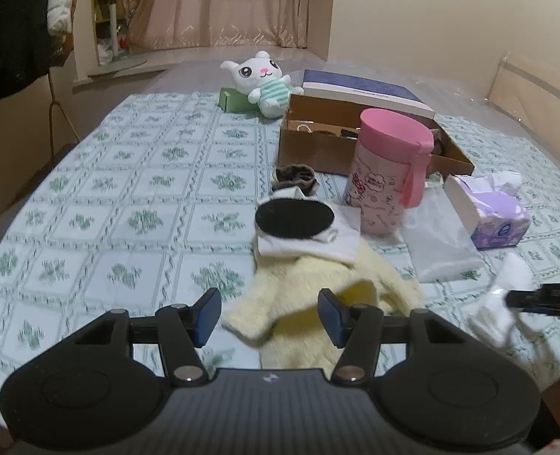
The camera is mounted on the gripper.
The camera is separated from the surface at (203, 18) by 159.4 cm.
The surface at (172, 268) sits 27.2 cm from the camera.
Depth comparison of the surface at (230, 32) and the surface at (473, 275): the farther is the surface at (230, 32).
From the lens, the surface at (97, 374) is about 5.0 cm away.
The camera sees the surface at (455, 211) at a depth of 33.4 cm.
